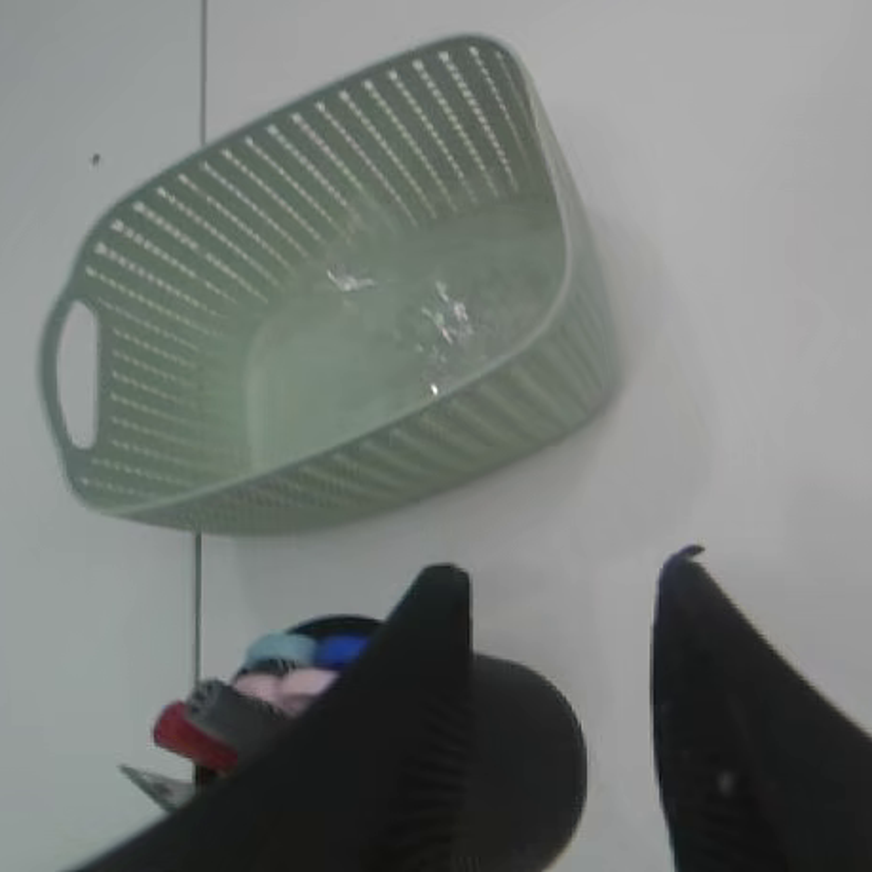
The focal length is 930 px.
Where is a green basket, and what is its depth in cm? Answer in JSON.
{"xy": [126, 263], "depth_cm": 40.9}
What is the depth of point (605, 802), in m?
0.318
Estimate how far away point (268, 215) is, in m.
0.426
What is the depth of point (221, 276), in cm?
44.1
